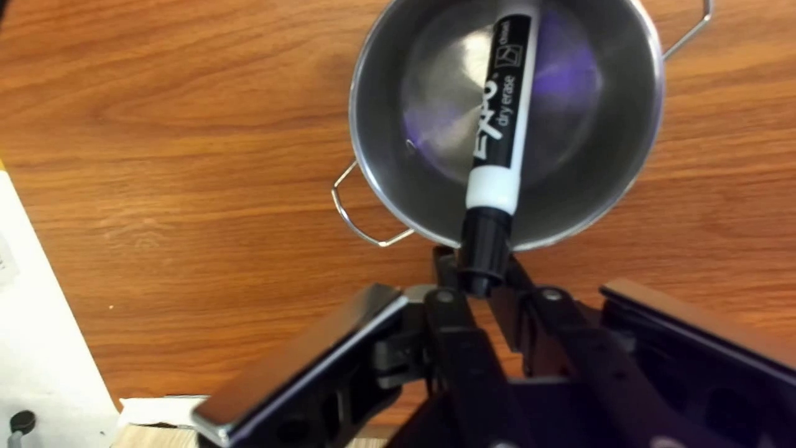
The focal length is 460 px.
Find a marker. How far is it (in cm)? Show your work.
Pixel: (505, 106)
Endpoints: (475, 145), (524, 152)
Size in pixels = √((524 − 475)² + (152 − 145)²) = 49 px
Actual size ≈ 1.7 cm
Depth = focal length × actual size ÷ size in pixels = 460 × 1.7 ÷ 49 = 16.0 cm
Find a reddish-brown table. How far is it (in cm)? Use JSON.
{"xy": [186, 155], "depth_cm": 25.2}
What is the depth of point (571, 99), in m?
0.20
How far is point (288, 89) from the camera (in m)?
0.23
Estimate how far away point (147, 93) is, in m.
0.24
